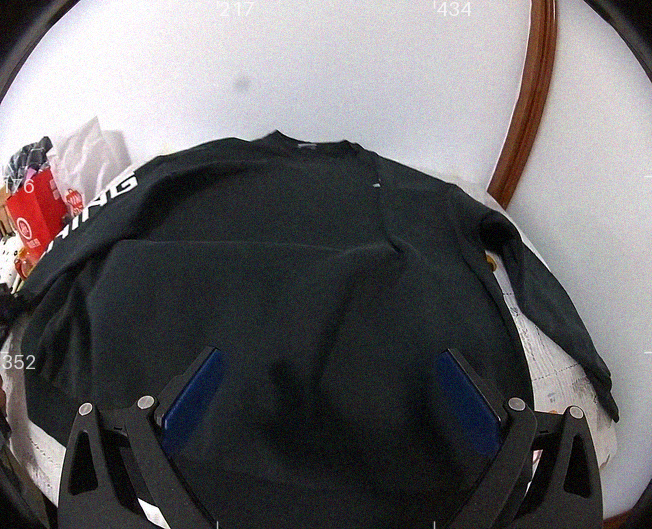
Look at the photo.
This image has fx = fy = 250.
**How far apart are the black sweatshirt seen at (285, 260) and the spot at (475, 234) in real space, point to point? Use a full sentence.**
The spot at (475, 234) lies at a distance from the black sweatshirt seen at (285, 260) of about 24.0 cm.

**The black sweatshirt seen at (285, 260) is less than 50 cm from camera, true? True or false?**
True

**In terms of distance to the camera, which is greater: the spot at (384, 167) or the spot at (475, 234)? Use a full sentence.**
Of the two, the spot at (384, 167) and the spot at (475, 234), the farther is the spot at (384, 167).

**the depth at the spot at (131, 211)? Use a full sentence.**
The spot at (131, 211) appears at a camera distance of 23.8 cm.

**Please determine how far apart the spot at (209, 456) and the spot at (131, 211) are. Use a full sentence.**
A string stretched from the spot at (209, 456) to the spot at (131, 211) would measure 28.7 cm.

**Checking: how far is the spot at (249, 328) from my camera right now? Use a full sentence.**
The z-distance from the camera to the spot at (249, 328) is 17.6 cm.

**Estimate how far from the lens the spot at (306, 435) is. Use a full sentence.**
In this image, the depth of the spot at (306, 435) is roughly 13.4 cm.

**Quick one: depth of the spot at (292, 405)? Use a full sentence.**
The depth at the spot at (292, 405) is 14.5 cm.

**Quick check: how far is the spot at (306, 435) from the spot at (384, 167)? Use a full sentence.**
The straight-line distance between the spot at (306, 435) and the spot at (384, 167) is 43.6 cm.

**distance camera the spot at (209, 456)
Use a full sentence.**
Looking through the camera, the spot at (209, 456) is about 11.4 cm away.

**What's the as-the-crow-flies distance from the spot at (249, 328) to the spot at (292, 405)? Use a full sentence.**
The distance of the spot at (249, 328) from the spot at (292, 405) is about 6.5 cm.

